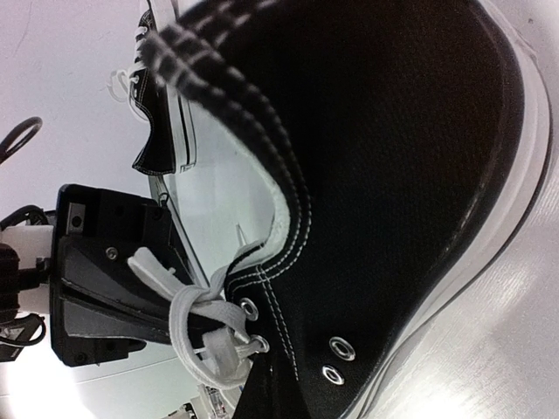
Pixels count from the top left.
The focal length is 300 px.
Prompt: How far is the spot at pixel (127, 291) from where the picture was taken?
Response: 10.8 centimeters

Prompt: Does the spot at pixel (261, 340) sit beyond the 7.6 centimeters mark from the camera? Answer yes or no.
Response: yes

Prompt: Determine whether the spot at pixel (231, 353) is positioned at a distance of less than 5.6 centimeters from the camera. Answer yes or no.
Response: no

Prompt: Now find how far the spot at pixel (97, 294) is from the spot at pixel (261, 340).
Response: 7.3 centimeters

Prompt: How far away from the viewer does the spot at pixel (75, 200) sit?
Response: 13.6 centimeters

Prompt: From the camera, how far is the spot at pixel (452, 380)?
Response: 8.0 centimeters

